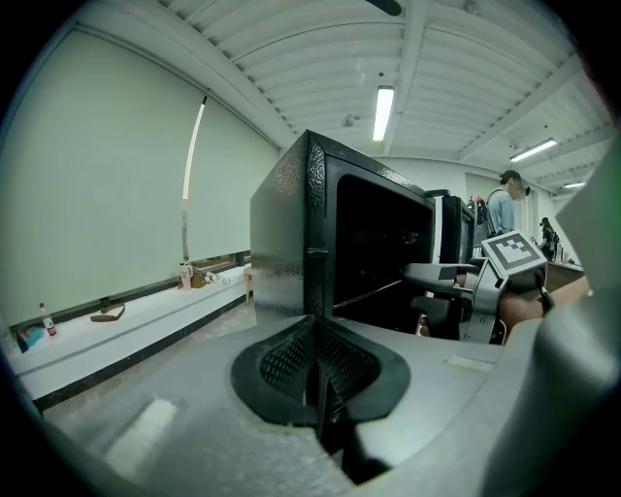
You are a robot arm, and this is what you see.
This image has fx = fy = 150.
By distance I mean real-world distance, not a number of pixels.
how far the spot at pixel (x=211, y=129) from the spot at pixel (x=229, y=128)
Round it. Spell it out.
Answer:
thirty-one centimetres
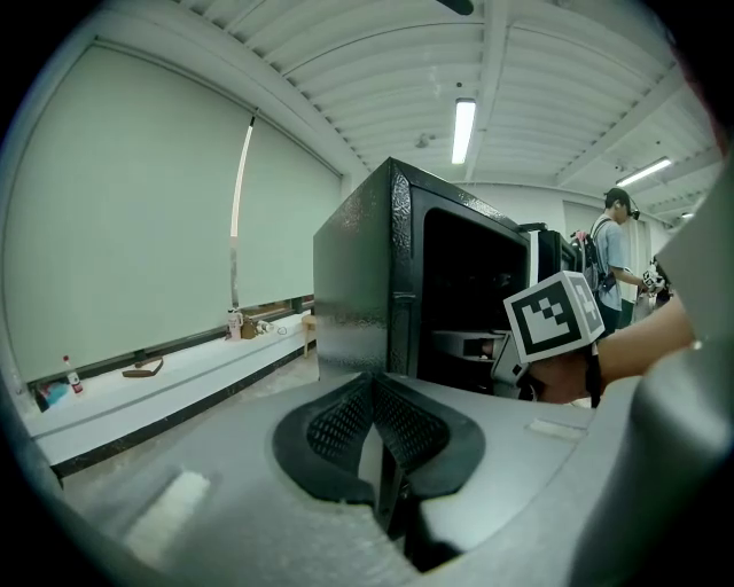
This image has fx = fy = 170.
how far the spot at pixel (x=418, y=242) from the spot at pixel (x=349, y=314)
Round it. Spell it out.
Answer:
eleven centimetres
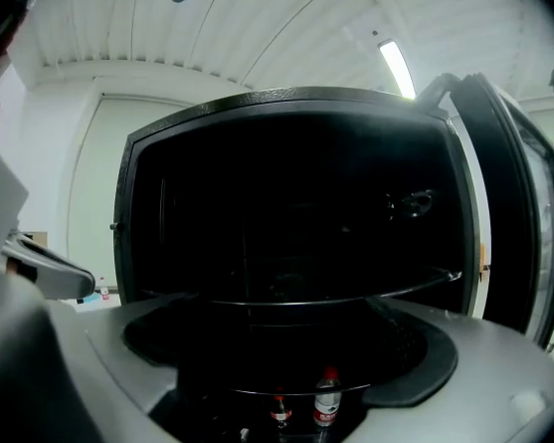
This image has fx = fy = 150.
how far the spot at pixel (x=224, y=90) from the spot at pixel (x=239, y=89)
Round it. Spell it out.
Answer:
twenty-two centimetres
